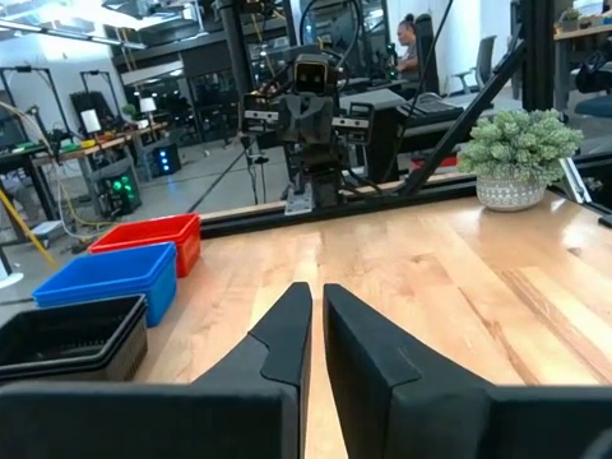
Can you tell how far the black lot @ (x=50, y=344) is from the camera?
17.3 inches
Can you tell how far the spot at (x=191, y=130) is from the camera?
194.4 inches
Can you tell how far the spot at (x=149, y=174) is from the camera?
195.4 inches
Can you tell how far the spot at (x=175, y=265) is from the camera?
22.1 inches
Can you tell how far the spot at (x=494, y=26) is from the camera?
178.3 inches
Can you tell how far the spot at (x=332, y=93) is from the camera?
23.3 inches
